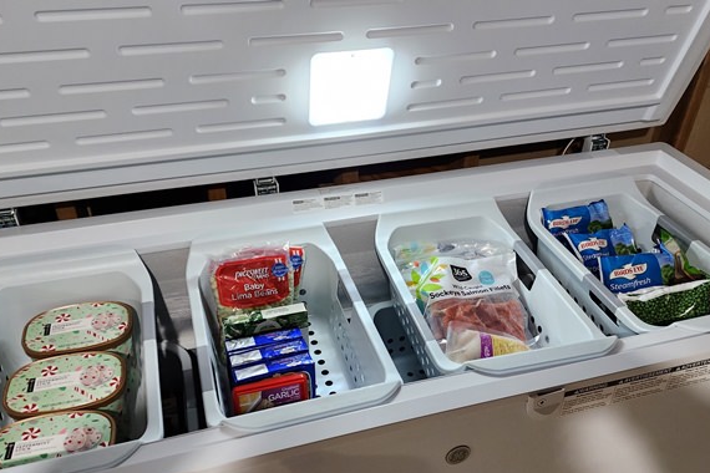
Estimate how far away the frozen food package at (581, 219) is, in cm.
111.8
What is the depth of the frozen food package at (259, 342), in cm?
92.4
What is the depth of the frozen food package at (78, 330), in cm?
88.4
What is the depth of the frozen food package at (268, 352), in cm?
89.6
